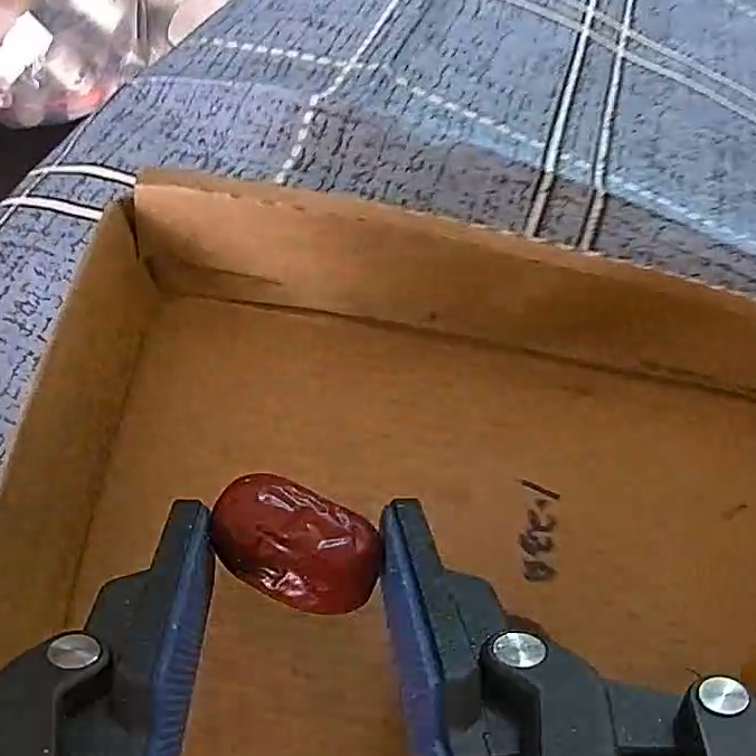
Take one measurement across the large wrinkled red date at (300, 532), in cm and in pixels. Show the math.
True span ≈ 1.9 cm
Edge pixels: (269, 595), (319, 496)
Span in pixels = √((319 − 269)² + (595 − 496)²) = 111 px
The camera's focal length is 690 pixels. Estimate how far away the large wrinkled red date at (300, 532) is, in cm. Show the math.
Distance from the camera = focal length × true span / span in pixels = 690 × 1.9 / 111 = 11.8 cm
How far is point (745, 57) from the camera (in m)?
0.222
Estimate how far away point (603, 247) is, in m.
0.169
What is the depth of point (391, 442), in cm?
15.0
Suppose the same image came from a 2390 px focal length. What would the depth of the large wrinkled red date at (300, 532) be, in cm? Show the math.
Distance from the camera = focal length × true span / span in pixels = 2390 × 1.9 / 111 = 40.9 cm
